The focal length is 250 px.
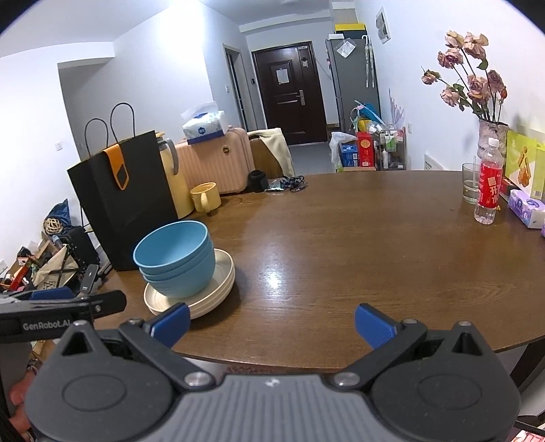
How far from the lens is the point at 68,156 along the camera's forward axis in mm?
2055

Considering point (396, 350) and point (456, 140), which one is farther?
point (456, 140)

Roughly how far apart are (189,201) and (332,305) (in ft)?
2.21

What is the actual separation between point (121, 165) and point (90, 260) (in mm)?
2048

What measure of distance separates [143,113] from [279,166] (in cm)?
293.3

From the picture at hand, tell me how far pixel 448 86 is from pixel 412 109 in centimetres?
126.2

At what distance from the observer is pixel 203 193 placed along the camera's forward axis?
82.7cm

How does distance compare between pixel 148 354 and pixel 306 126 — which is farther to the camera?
pixel 306 126

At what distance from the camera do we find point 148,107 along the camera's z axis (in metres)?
2.81

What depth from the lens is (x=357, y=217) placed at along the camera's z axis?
65.1cm

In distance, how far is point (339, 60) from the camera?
100.88 inches

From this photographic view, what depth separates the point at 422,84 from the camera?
50.59 inches

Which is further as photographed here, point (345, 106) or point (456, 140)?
point (345, 106)

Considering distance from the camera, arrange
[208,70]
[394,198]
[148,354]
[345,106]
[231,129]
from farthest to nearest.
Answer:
[345,106] > [208,70] > [231,129] > [394,198] > [148,354]

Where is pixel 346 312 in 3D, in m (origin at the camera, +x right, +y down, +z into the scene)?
(0.124, 0.113, 0.404)

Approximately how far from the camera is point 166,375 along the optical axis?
57mm

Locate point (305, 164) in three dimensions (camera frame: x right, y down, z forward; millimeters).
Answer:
(513, -1295, 3872)

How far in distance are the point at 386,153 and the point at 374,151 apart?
0.18 metres

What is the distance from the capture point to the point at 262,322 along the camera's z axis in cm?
42.4

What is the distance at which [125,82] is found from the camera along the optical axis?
8.513 feet

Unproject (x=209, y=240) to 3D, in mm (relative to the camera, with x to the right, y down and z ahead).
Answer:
(-117, -9, 456)

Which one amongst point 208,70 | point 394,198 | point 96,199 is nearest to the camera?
point 96,199

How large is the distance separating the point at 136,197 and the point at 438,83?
166.9 cm
